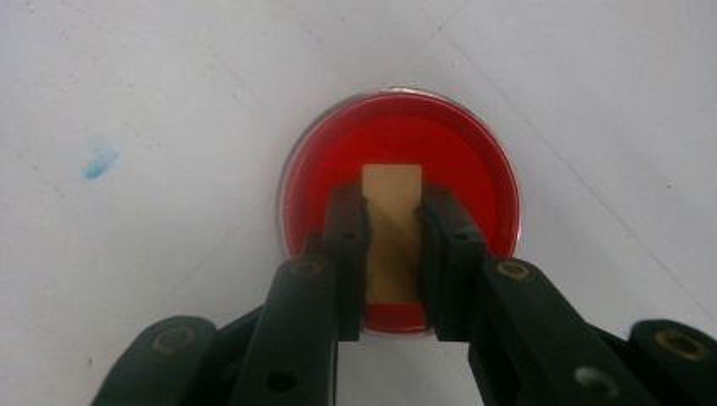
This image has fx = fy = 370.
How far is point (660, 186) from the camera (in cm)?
14.5
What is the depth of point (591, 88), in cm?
14.2
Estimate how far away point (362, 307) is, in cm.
8.0
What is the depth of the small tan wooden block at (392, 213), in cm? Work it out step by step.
Physical size ~ 3.5 cm
Edges: (392, 164), (392, 301)
Size in the image = 301 - 164 = 137 px
Distance from the camera = focal length * physical size / size in the image = 370 * 3.5 / 137 = 9.5 cm
